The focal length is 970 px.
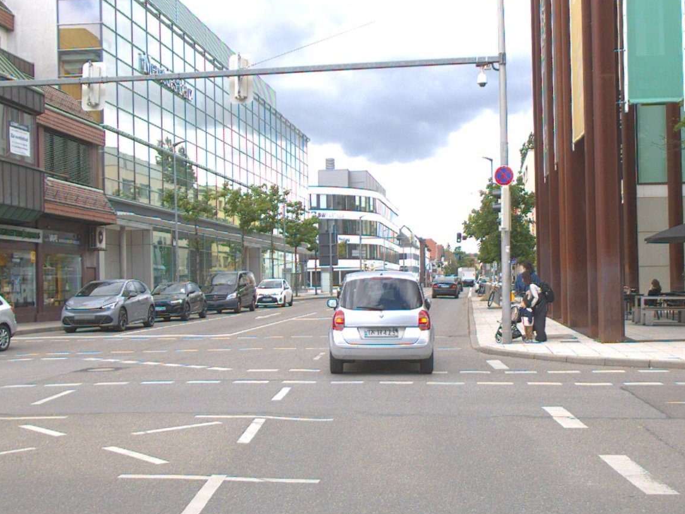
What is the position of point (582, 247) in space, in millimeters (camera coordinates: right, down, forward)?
(6360, -252, 25342)

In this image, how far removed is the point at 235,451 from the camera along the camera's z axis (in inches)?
330

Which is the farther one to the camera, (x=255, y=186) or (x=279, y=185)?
(x=279, y=185)

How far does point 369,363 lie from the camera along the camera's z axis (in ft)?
49.5

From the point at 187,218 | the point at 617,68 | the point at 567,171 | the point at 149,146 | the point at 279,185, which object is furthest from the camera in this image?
the point at 279,185

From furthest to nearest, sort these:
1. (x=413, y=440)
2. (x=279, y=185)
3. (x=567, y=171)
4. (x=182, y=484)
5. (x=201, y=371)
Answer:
(x=279, y=185), (x=567, y=171), (x=201, y=371), (x=413, y=440), (x=182, y=484)

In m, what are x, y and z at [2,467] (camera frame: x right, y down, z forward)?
(-2.77, 1.63, 7.96)

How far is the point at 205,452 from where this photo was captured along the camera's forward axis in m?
8.40

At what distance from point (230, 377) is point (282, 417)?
445 cm

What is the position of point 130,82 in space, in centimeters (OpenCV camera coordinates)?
(-460, -360, 2125)

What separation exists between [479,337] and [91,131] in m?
22.8

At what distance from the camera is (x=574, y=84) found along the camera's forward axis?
25.2 metres

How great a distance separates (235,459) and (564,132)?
20887mm

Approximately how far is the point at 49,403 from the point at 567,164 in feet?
55.4

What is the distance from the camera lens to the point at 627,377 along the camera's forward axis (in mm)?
14021

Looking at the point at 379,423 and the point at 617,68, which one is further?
the point at 617,68

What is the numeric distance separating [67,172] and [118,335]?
512 inches

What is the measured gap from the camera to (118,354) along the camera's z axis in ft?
66.8

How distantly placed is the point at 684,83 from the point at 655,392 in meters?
9.21

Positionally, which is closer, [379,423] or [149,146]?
[379,423]

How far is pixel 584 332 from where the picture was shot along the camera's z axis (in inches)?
885

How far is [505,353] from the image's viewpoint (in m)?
18.2

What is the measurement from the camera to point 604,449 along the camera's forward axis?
8.43 meters
